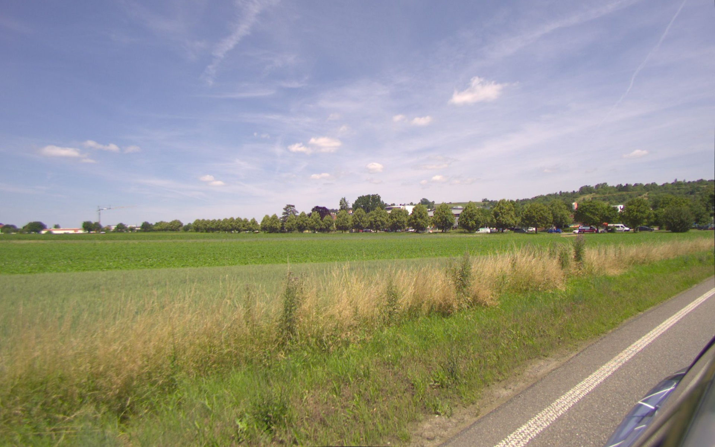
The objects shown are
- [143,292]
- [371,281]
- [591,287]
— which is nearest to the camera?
[591,287]

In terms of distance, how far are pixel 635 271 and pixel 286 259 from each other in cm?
1897

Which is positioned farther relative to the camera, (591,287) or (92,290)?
(92,290)

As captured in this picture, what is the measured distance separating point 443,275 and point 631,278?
16.4 feet

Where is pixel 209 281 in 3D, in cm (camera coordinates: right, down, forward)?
(-464, 195, 1203)

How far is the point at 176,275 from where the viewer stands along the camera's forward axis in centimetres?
1438

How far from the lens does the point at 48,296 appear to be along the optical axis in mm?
9343

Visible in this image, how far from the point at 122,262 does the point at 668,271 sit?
2471 cm

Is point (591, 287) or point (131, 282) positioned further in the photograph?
point (131, 282)

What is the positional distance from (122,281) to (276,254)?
57.6 feet

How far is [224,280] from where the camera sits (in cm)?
1240

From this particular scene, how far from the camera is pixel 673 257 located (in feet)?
43.6

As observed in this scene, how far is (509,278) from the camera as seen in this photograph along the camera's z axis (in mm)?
7365

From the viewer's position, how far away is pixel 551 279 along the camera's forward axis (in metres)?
7.83

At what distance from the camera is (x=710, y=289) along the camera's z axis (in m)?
8.11

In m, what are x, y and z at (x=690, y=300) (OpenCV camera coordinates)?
(6.29, 1.46, 6.87)

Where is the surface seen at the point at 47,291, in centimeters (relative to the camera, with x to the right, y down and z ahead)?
(-887, 202, 1075)

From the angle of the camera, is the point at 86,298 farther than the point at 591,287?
Yes

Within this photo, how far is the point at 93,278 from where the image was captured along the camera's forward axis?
13.5 m

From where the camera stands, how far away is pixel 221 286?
34.7 ft

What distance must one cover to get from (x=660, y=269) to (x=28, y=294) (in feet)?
58.9

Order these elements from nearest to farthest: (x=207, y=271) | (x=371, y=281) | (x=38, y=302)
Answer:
1. (x=38, y=302)
2. (x=371, y=281)
3. (x=207, y=271)

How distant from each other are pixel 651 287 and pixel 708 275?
3.76 m
